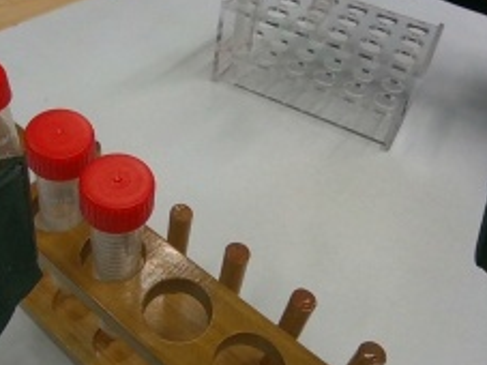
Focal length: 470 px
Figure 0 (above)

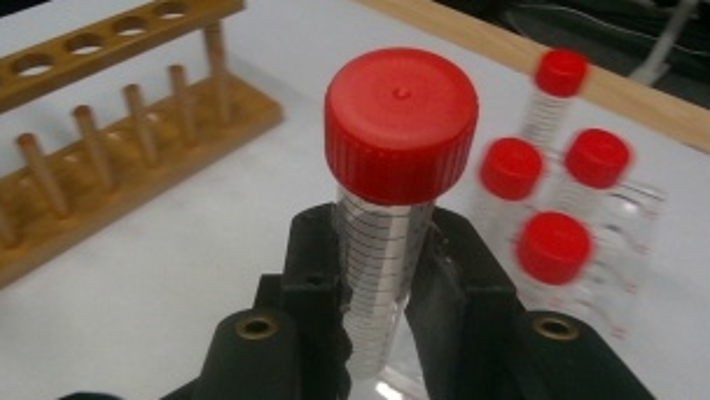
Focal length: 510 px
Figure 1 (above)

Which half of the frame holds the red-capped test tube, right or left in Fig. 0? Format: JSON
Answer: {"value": "left"}
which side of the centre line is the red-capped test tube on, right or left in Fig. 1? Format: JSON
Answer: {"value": "right"}
